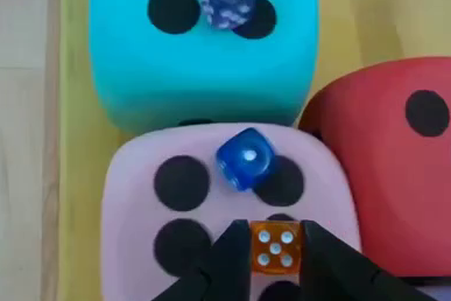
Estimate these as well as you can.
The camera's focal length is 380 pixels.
**If a pointer landed on the cyan die @ x=182, y=71 when it was meant for the orange tiny die @ x=277, y=238, which direction would correct it, right or left?**
right

**Which way, left or right, should the view swing so the shot moves off the red die @ x=428, y=123 and onto the tiny blue die @ x=246, y=152?**
left

**Sweeping your gaze down the frame from its upper edge, which would you notice first, the cyan die @ x=182, y=71 or the tiny blue die @ x=246, y=152?**
the cyan die

**If told to leave out the wider object, which of the tiny blue die @ x=246, y=152 or the red die @ x=428, y=123 would you keep?**
the tiny blue die

**If the cyan die @ x=182, y=71 were moved to the other side of the orange tiny die @ x=277, y=238, which way would it travel in the picture, left or right?**
right

